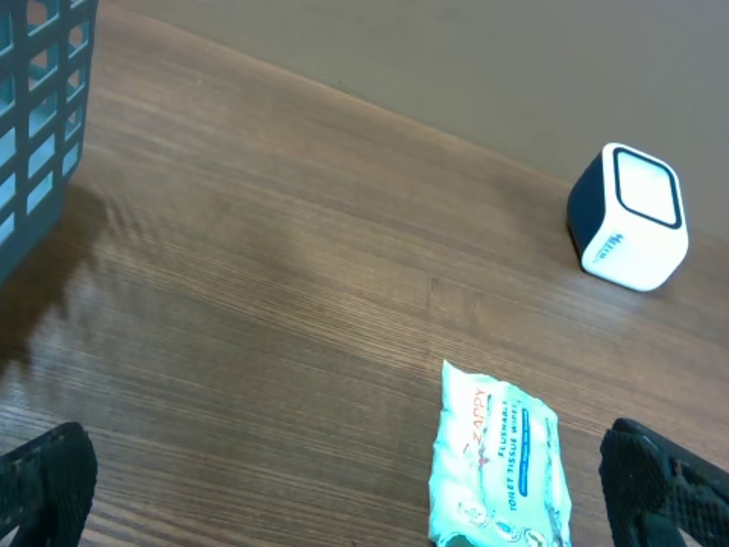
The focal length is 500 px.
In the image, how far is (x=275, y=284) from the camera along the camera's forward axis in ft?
1.063

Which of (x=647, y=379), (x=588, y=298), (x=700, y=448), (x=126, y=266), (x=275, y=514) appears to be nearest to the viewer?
(x=275, y=514)

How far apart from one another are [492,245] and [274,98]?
269 mm

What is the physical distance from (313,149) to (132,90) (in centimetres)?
16.8

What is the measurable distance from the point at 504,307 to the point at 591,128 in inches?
12.18

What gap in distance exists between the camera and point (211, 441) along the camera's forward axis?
23.5cm

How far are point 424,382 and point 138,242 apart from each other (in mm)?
201

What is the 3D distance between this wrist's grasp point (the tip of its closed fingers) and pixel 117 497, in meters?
0.161

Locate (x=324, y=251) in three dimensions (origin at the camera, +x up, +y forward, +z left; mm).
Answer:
(16, 365, 30)

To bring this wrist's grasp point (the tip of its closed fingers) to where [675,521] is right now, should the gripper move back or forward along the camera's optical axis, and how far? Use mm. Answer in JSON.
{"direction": "back", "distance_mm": 22}

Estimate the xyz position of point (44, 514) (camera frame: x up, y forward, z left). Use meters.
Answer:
(-0.039, 0.078, 0.052)

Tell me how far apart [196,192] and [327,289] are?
0.124m

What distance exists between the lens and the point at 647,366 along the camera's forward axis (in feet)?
1.325

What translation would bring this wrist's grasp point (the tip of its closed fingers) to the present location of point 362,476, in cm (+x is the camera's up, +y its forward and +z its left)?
(-6.9, 15.5, -0.2)

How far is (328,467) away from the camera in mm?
248

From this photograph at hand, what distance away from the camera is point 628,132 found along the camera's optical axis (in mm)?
575

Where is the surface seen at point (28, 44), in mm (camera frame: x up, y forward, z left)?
(86, 180, 126)

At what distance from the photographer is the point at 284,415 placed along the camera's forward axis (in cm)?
25.9

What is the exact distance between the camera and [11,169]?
0.199 metres

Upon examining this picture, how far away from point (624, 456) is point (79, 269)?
28.5 cm

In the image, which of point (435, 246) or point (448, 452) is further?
point (435, 246)

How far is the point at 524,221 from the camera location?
0.506 metres

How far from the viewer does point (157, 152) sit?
37.9 centimetres

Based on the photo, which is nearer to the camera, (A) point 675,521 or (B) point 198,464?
(A) point 675,521

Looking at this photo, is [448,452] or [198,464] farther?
[448,452]

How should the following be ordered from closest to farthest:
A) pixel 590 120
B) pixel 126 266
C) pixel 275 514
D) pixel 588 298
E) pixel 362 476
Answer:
pixel 275 514
pixel 362 476
pixel 126 266
pixel 588 298
pixel 590 120

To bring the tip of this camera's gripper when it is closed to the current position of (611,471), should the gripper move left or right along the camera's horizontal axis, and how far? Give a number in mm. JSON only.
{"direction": "right", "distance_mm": 49}
